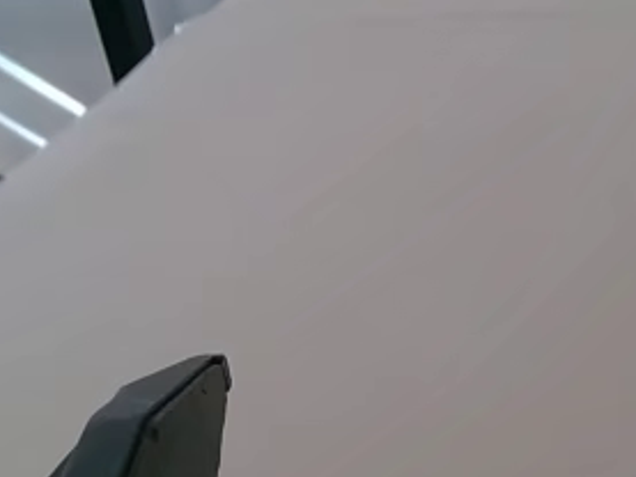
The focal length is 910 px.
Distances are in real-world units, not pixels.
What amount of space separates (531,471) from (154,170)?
23.6 centimetres

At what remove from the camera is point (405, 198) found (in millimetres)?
352

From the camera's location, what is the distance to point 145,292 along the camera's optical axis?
0.318 metres

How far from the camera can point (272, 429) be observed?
0.247 m

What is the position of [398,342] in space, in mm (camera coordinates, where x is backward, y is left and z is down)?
(-273, -25, 32)

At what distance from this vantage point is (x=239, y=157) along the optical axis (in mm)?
404

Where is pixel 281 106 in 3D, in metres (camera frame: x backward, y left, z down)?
(-0.447, 0.016, -0.062)

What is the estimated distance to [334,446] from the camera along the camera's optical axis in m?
0.238

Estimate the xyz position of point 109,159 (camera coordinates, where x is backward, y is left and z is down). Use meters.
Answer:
(-0.415, 0.090, -0.034)

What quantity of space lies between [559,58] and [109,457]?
40.6cm

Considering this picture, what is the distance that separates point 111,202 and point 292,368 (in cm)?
14.1

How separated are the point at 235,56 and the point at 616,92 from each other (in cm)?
20.9

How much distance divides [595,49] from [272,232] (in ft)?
0.726

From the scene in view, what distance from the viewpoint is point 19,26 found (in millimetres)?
2012

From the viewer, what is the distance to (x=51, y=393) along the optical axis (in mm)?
276

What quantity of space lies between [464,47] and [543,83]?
0.065 m

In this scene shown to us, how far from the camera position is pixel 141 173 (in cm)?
40.1

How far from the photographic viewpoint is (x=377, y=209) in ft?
1.142
